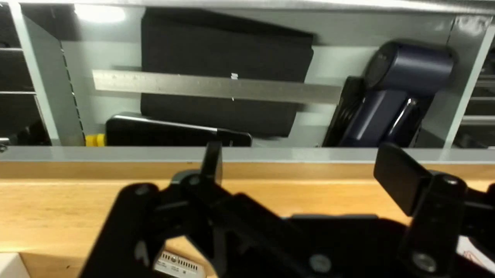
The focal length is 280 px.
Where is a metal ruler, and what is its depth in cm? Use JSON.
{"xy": [217, 87], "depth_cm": 34.6}
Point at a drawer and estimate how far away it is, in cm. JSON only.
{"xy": [50, 73], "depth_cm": 34.5}
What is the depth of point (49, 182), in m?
0.273
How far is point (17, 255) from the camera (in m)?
0.306
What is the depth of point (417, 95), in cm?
36.7
